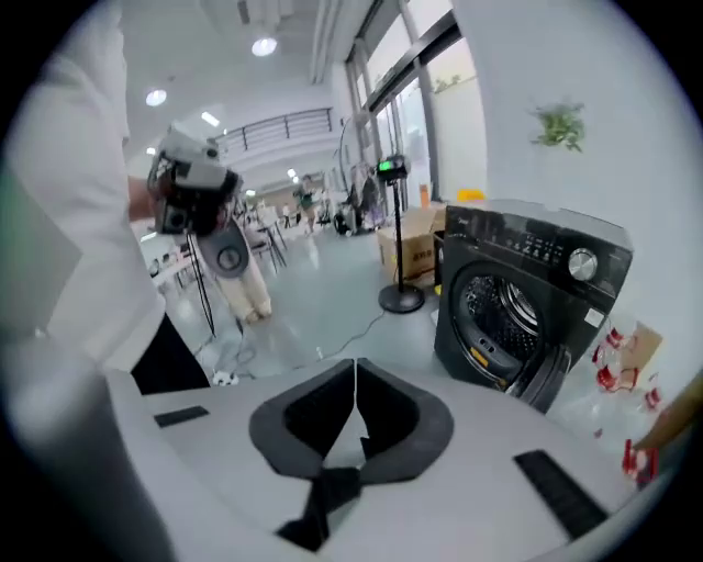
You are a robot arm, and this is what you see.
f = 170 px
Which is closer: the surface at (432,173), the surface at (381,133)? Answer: The surface at (432,173)
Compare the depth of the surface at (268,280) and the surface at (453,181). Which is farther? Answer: The surface at (268,280)
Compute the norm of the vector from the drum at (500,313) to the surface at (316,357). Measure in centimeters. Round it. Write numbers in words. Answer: One hundred eight centimetres
